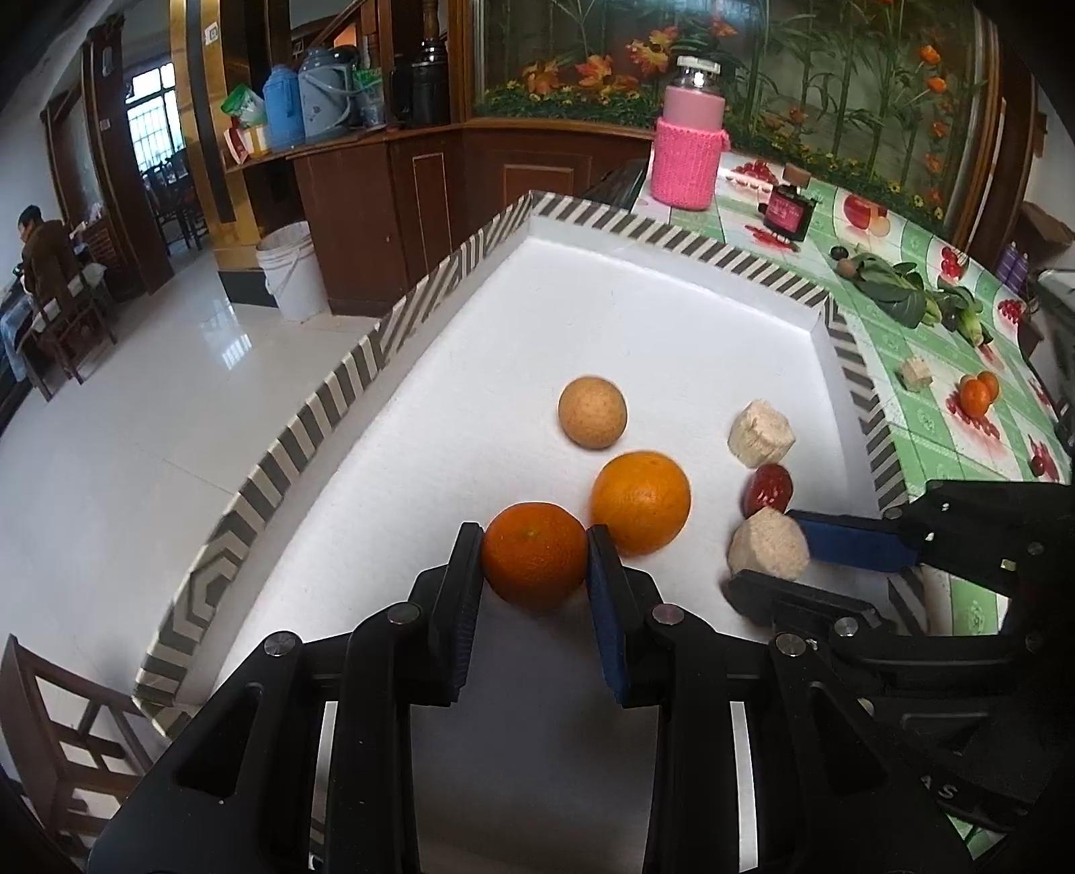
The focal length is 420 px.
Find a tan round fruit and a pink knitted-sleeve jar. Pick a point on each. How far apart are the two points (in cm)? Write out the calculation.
Tan round fruit: at (593, 412), depth: about 14.7 cm
Pink knitted-sleeve jar: at (689, 145), depth: about 33.6 cm
Gap across the image: about 33.6 cm
Depth gap = 33.6 - 14.7 = 18.9 cm
Distance = sqrt(gap across the image^2 + depth gap^2) = sqrt(33.6^2 + 18.9^2) = 38.6 cm
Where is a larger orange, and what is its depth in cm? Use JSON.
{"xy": [640, 503], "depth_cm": 11.8}
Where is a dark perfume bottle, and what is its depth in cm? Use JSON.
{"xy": [788, 212], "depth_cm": 35.9}
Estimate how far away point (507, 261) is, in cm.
24.5
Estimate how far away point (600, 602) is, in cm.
9.4
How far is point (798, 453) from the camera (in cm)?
17.0
